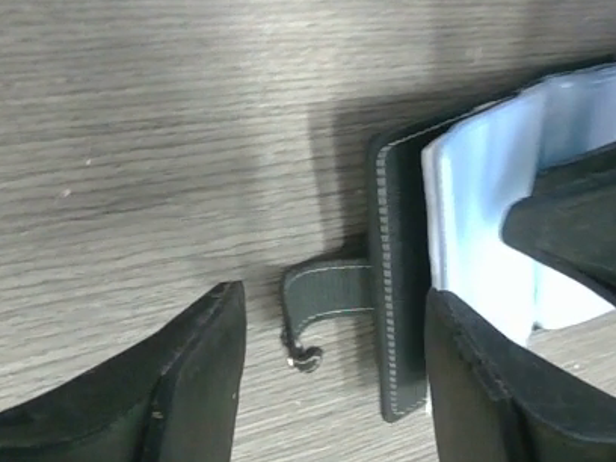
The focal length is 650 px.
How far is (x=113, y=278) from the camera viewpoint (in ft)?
0.577

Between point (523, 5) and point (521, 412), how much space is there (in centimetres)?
15.4

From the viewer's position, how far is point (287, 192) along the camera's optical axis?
0.187 meters

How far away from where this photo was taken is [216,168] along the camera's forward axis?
0.175 metres

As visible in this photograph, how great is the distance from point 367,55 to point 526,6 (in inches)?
2.20

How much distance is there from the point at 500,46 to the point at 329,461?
15.5cm

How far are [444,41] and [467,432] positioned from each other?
12.3 centimetres

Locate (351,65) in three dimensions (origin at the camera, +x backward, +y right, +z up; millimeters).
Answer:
(-179, 12, 46)

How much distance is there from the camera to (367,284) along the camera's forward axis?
208 mm

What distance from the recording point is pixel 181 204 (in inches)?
6.90

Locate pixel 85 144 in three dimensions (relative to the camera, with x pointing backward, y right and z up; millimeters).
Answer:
(-160, -53, 21)

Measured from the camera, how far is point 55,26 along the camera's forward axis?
0.147m

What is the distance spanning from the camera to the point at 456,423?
0.367 ft

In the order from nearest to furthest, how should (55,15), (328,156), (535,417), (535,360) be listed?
(535,417)
(535,360)
(55,15)
(328,156)

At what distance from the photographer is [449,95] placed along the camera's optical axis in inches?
7.71

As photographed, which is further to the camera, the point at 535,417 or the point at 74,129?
the point at 74,129

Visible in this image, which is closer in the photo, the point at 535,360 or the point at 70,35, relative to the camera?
the point at 535,360

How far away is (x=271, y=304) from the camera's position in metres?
0.200

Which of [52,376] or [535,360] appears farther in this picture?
[52,376]

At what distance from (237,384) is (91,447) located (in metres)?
0.085

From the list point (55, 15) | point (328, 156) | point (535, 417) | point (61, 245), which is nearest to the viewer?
point (535, 417)

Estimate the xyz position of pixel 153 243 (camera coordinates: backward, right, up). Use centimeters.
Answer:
(-17.7, -4.1, -0.3)
